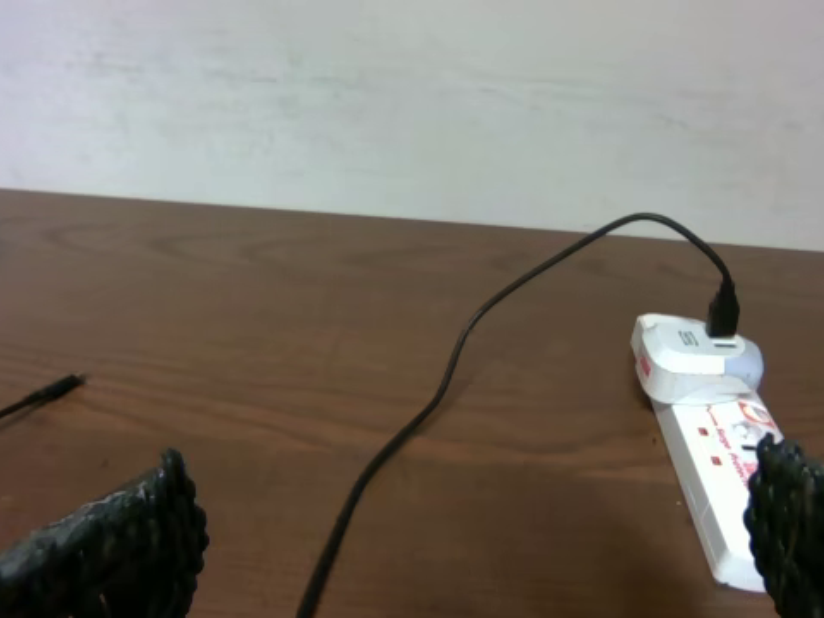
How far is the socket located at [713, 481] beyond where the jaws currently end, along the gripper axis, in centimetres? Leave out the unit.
15.2
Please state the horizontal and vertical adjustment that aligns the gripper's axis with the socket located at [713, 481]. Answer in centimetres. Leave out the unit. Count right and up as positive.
+12.8, -13.0
